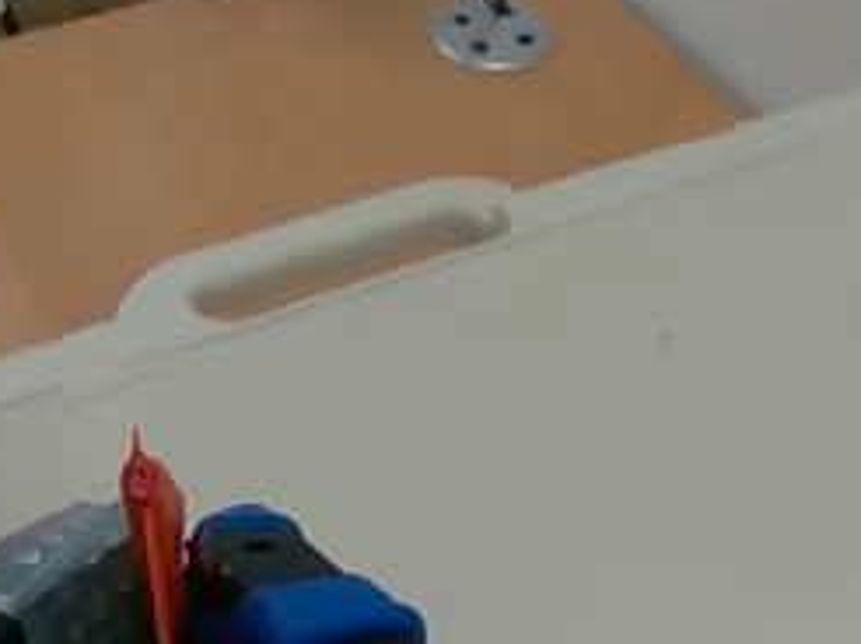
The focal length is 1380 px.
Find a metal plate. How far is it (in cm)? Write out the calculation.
Pixel: (502, 43)
Edges: (431, 23), (551, 47)
Size in pixels = sqrt((551 - 431)**2 + (47 - 23)**2) = 122 px
Real size ~ 7.5 cm
Depth = focal length * real size / size in pixels = 1380 * 7.5 / 122 = 84.8 cm
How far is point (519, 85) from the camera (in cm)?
80.5
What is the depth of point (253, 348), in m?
0.381
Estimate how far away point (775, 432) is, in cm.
37.3
